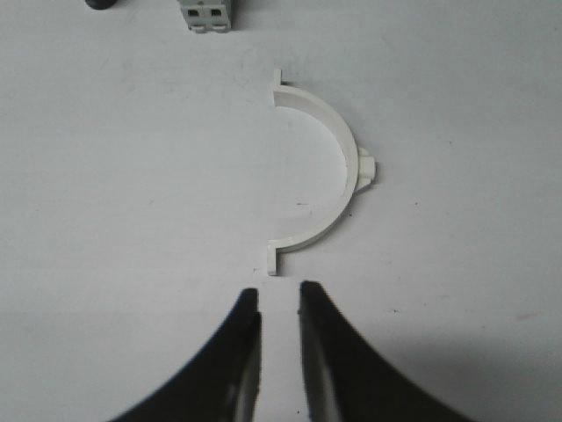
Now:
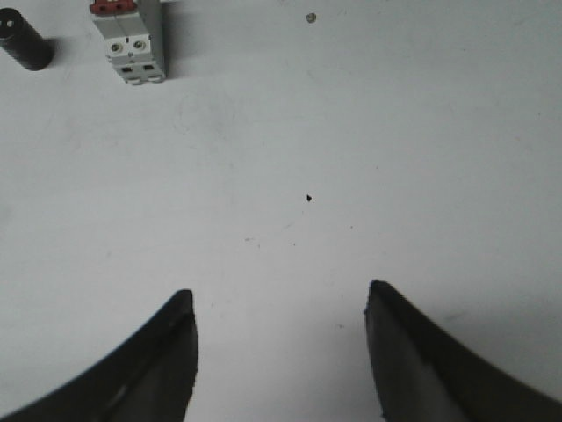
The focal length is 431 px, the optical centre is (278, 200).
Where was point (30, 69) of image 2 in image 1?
[93, 7]
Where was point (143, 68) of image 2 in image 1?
[210, 12]
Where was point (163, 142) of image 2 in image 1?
[221, 94]
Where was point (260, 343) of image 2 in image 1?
hidden
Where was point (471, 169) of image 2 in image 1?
[558, 156]
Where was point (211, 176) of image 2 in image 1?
[267, 133]
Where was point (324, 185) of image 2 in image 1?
[389, 155]
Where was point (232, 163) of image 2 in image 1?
[291, 122]
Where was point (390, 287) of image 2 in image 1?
on the gripper
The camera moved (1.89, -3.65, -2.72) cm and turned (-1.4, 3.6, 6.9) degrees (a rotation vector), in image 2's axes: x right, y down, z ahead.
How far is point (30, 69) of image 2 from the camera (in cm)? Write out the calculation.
In image 1: (93, 7)
Lens distortion: small
Without the rotation = (93, 7) rotated by (1.4, -3.6, -6.9) degrees = (34, 14)
Shift in y = 14 - 69 = -55 px
Pixels from centre = 14 - 200 = -186 px
Depth = (focal length * move down - pixels from centre * move ahead) / shift = (431 * (-3.65) - (-186) * (-2.72)) / (-55) = (-1573.15 - 505.92) / (-55) = -2079.07 / (-55) = 37.8 cm
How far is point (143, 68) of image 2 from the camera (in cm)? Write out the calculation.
In image 1: (210, 12)
Lens distortion: small
Without the rotation = (210, 12) rotated by (1.4, -3.6, -6.9) degrees = (158, 8)
Shift in y = 8 - 68 = -60 px
Pixels from centre = 8 - 200 = -192 px
Depth = (focal length * move down - pixels from centre * move ahead) / shift = (431 * (-3.65) - (-192) * (-2.72)) / (-60) = (-1573.15 - 522.24) / (-60) = -2095.39 / (-60) = 34.9 cm
